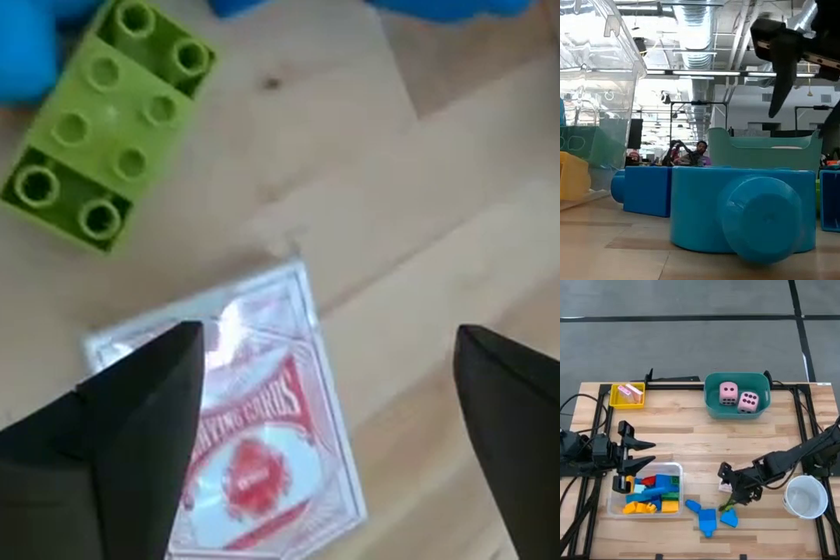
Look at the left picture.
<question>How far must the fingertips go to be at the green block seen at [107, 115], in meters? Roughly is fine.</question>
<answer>0.08m</answer>
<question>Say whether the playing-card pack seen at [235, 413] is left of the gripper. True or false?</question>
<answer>true</answer>
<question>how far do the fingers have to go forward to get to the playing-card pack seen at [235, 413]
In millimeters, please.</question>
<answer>52mm</answer>
